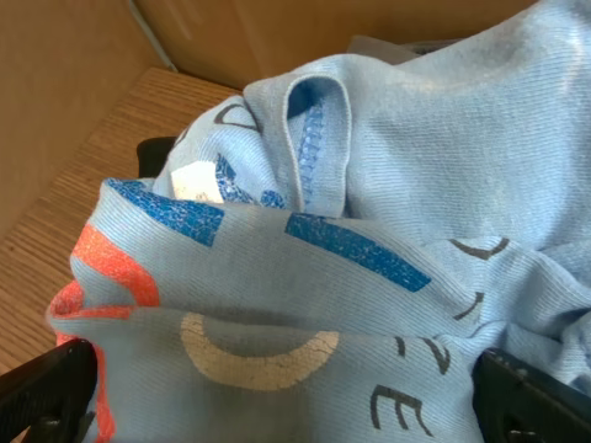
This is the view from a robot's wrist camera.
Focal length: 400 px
Prompt: camera to the brown cardboard wall near [5, 112] distance pls
A: 40.2 centimeters
B: 14.6 centimeters
C: 24.2 centimeters
D: 66.8 centimeters
Response: C

Prompt: camera to the spot at pixel [38, 266] distance pls
A: 11.5 centimeters
B: 25.3 centimeters
Response: B

Prompt: camera to the spot at pixel [4, 335] distance pls
A: 23.5 centimeters
B: 6.1 centimeters
C: 12.0 centimeters
D: 3.1 centimeters
Response: A

Prompt: camera to the spot at pixel [286, 36] distance pls
A: 14.6 centimeters
B: 32.0 centimeters
C: 21.6 centimeters
D: 9.8 centimeters
Response: C

